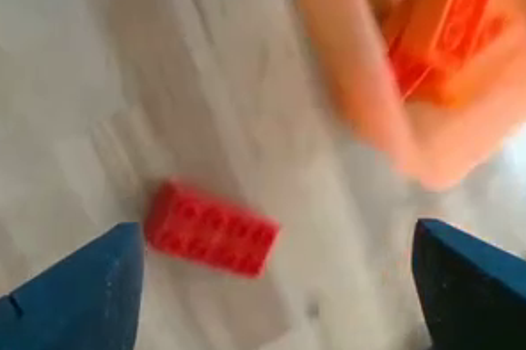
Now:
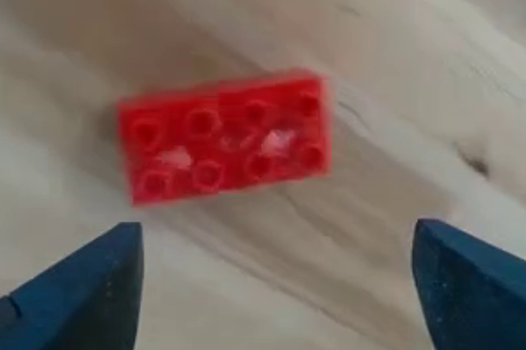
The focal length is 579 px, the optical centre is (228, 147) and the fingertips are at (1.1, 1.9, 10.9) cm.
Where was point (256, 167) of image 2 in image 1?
[227, 258]
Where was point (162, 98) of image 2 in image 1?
[198, 194]
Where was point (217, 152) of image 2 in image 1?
[213, 239]
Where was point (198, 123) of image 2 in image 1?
[212, 219]
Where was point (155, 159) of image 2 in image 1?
[182, 227]
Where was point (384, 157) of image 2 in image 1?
[274, 285]
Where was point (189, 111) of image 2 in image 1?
[212, 211]
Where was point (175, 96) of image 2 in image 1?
[205, 196]
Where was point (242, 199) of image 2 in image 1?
[200, 274]
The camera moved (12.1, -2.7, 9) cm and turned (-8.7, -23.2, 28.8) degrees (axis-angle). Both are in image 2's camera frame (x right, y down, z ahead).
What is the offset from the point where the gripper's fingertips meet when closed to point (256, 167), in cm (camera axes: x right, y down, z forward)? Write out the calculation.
Same point in image 1: (227, 258)
Lens distortion: small
Without the rotation = (227, 258) rotated by (8.7, 23.2, -28.8) degrees = (501, 102)
Parallax in x = 501 - 256 = 245 px
Pixels from centre = 501 - 228 = 273 px
Depth = (focal length · move right - pixels from centre · move ahead) / parallax = (579 · 12.1 - 273 · 9) / 245 = (7005.9 - 2457) / 245 = 4548.9 / 245 = 18.6 cm
Right of the camera = (x - centre x) · depth / focal length = (256 - 228) · 18.6 / 579 = 0.9 cm
Down from the camera = (y - centre y) · depth / focal length = (167 - 147) · 18.6 / 579 = 0.6 cm
From the fingertips = (right, down, depth) - fingertips = (0.9, 0.6, 18.6) - (1.1, 1.9, 10.9) = (-0.2, -1.3, 7.7) cm
Between the fingers? no
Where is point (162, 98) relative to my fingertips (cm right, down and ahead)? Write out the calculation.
Same point in image 1: (198, 194)
Lens distortion: small
Without the rotation = (198, 194) rotated by (8.7, 23.2, -28.8) degrees = (437, 57)
Parallax in x = 437 - 162 = 275 px
Pixels from centre = 437 - 228 = 209 px
Depth = (focal length · move right - pixels from centre · move ahead) / parallax = (579 · 12.1 - 209 · 9) / 275 = (7005.9 - 1881) / 275 = 5124.9 / 275 = 18.6 cm
Right of the camera = (x - centre x) · depth / focal length = (162 - 228) · 18.6 / 579 = -2.1 cm
Down from the camera = (y - centre y) · depth / focal length = (98 - 147) · 18.6 / 579 = -1.6 cm
From the fingertips = (right, down, depth) - fingertips = (-2.1, -1.6, 18.6) - (1.1, 1.9, 10.9) = (-3.2, -3.5, 7.7) cm
Between the fingers? no
